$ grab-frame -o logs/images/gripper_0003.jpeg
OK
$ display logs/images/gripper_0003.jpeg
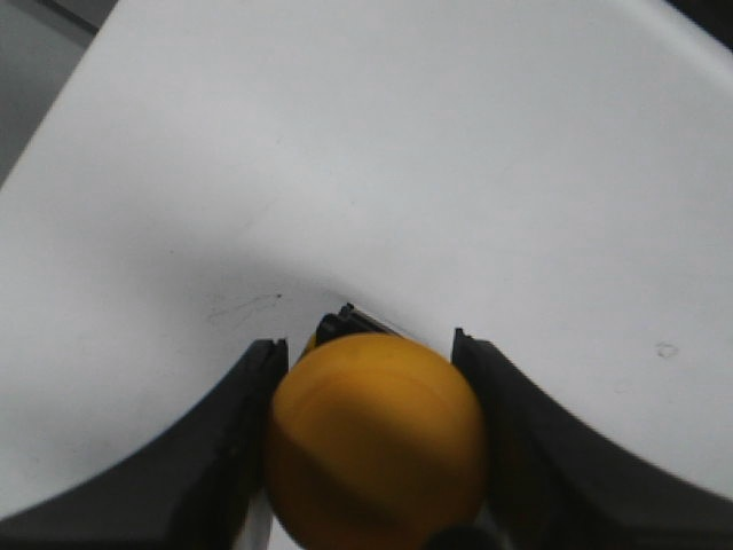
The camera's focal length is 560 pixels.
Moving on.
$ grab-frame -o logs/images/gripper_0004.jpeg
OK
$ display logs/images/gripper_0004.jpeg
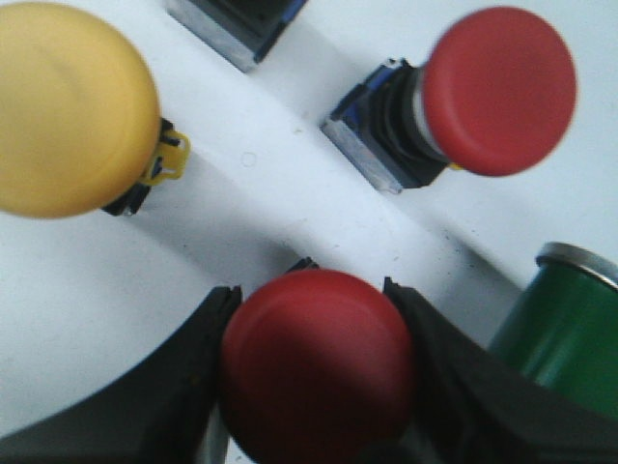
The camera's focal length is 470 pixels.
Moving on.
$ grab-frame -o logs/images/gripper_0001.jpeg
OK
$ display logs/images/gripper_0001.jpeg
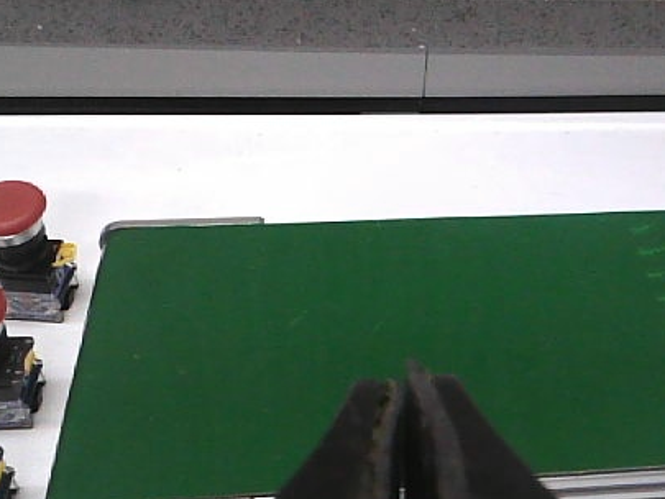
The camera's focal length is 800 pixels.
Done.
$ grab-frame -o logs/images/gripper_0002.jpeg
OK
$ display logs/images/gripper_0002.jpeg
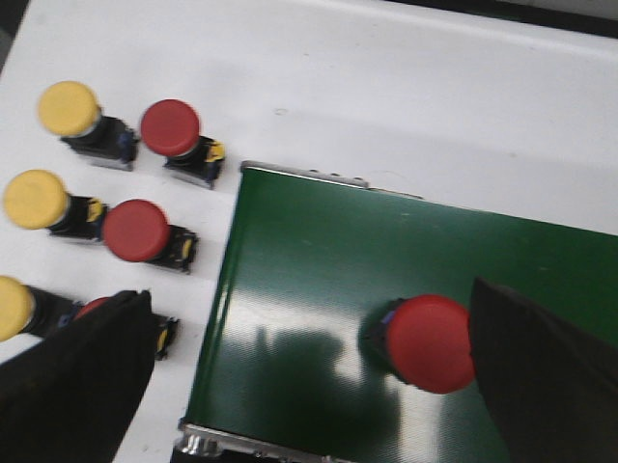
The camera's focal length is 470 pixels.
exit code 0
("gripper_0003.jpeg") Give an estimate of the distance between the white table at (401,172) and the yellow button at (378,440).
4.7 inches.

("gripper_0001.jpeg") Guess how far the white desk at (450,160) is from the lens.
21.9 inches.

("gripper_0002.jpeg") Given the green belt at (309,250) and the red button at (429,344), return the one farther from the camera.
The green belt.

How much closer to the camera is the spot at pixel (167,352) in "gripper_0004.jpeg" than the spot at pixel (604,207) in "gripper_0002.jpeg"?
10.3 inches.

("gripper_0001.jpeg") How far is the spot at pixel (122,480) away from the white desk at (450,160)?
12.9 inches.

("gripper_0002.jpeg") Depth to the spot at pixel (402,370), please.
7.7 inches.

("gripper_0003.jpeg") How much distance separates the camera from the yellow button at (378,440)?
3.8 inches.

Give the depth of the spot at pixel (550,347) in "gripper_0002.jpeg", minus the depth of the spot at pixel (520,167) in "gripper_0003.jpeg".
-5.1 inches.

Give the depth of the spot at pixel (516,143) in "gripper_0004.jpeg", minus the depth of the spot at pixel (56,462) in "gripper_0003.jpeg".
-2.7 inches.

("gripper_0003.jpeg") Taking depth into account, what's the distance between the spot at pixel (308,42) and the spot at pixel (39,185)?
3.8 inches.

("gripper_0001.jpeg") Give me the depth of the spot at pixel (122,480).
12.4 inches.

